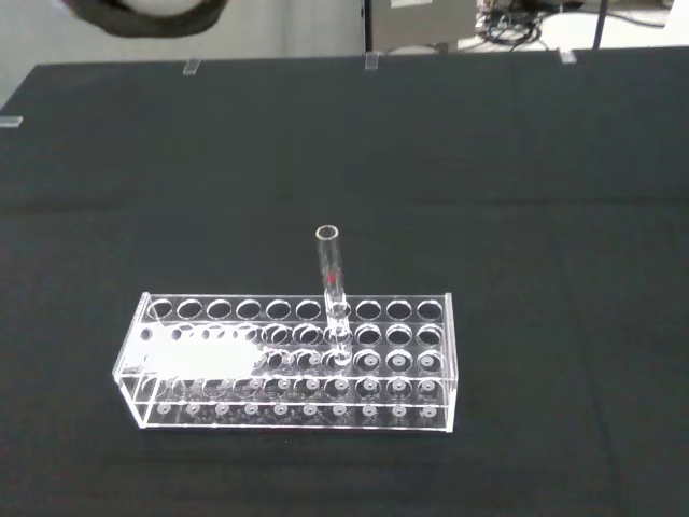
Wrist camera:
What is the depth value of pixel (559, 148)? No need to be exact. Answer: 0.77 m
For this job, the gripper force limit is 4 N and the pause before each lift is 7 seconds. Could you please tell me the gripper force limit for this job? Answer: The gripper force limit is 4 N.
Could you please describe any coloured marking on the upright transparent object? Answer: It has a small red mark on its side.
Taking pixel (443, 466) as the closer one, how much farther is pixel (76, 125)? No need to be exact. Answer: 0.36 m
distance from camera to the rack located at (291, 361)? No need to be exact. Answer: 0.52 m
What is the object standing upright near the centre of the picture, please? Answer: A clear test tube.
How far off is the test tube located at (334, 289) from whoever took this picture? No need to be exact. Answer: 0.51 m
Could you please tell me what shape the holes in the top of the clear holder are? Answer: The holes are round.
